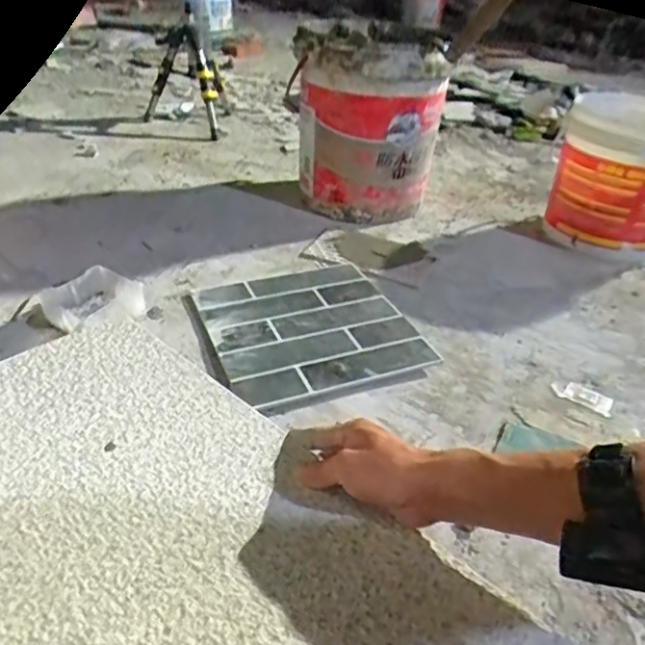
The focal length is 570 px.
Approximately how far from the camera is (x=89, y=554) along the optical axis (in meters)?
0.435

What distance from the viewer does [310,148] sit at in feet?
3.803

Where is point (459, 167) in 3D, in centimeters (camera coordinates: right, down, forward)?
(36.5, -41.3, 151.1)

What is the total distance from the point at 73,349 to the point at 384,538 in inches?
15.93

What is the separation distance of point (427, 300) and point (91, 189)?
793mm

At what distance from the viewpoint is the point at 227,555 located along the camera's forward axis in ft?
1.450

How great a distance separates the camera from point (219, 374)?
76.1cm

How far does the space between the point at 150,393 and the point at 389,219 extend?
0.749 metres

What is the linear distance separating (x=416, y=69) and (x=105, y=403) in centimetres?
79.9

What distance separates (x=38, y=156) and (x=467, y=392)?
3.793 ft

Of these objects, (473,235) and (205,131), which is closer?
(473,235)

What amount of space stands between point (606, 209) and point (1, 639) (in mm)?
1110

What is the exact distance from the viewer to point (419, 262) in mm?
1024

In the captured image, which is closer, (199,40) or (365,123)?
(365,123)

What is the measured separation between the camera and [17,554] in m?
0.430

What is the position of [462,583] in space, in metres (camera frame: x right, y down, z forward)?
(0.108, 0.202, 0.440)

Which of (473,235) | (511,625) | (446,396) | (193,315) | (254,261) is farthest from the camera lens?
(473,235)

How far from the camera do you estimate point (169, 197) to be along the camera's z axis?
1.194 meters

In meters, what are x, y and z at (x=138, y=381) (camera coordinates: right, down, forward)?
(-0.197, 0.063, 0.606)

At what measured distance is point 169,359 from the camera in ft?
2.103

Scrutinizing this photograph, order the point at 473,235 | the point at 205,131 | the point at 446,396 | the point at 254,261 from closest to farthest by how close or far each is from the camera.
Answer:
the point at 446,396 → the point at 254,261 → the point at 473,235 → the point at 205,131

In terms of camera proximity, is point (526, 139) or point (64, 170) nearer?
point (64, 170)

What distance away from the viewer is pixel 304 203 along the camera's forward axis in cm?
126.5
